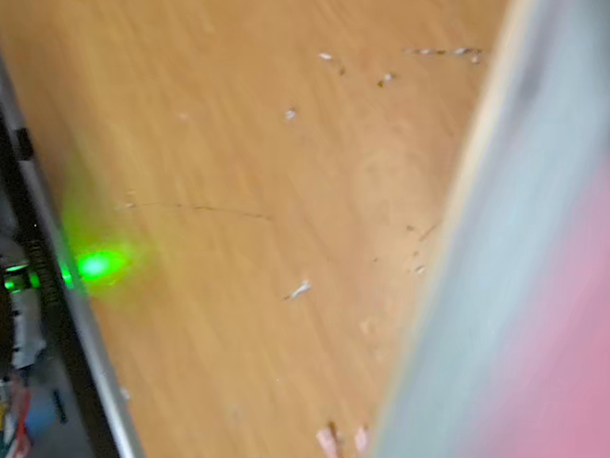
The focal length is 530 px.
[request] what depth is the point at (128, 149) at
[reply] 0.211 meters
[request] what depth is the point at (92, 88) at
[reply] 0.221 meters
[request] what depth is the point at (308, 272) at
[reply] 0.164 meters
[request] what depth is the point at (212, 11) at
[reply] 0.175 meters
